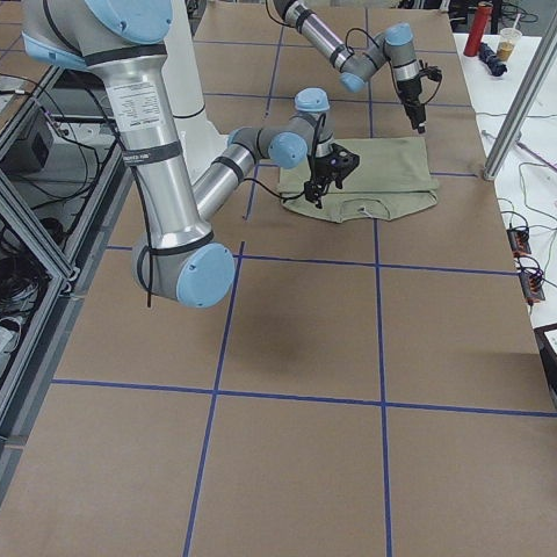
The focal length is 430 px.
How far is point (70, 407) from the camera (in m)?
0.996
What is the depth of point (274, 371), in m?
1.049
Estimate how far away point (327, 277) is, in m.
1.206
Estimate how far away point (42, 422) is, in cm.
97.6
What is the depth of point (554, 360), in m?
1.105
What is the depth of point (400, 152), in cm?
148.8
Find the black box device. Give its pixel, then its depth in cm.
(33, 149), 243.0 cm
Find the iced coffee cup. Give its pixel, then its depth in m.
(508, 38), 2.019 m
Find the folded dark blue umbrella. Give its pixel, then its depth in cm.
(486, 55), 202.5 cm
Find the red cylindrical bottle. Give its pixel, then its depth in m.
(480, 20), 1.952 m
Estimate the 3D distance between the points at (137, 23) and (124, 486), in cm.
86.5
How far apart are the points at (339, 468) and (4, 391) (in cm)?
152.0
